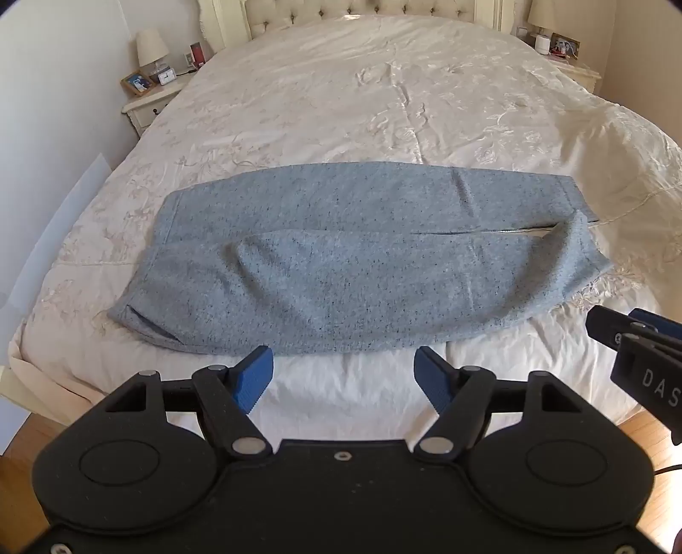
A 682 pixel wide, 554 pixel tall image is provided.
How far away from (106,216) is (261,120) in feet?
1.50

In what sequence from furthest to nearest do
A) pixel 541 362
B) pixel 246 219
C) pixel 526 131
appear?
1. pixel 526 131
2. pixel 246 219
3. pixel 541 362

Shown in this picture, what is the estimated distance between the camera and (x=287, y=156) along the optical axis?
605 millimetres

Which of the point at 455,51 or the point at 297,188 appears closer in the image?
the point at 297,188

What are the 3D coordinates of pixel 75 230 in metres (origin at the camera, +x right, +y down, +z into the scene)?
(-0.662, -0.124, 0.557)

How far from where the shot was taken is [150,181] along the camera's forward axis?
2.029ft

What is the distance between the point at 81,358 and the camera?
0.37 m

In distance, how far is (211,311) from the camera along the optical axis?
0.40 m

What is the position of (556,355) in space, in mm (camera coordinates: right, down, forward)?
(282, 99, 349)

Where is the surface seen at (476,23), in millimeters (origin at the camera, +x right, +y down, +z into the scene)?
(741, -1470, 1238)

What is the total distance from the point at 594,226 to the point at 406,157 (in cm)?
40.3

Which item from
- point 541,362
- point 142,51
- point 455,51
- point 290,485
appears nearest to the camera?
point 290,485

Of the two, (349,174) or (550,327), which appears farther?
(349,174)

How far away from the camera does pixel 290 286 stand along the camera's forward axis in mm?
432

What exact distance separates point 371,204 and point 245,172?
27.0 cm

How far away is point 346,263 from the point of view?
0.45 m

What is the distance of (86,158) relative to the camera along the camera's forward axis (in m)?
1.14

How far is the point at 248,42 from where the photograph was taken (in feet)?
4.25

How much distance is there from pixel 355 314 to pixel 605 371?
37.4 cm

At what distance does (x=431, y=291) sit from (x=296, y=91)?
30.41 inches

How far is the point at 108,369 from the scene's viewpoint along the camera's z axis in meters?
0.36

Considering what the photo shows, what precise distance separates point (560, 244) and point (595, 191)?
26.8 centimetres
